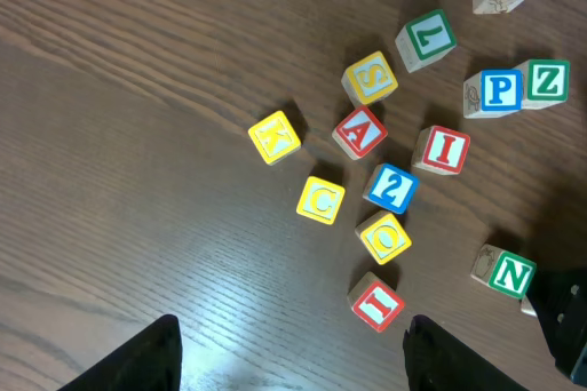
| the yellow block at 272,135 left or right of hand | left |
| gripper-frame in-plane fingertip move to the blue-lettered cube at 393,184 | 7.7 centimeters right; 3.5 centimeters down |
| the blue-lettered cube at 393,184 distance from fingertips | 20.3 centimeters |
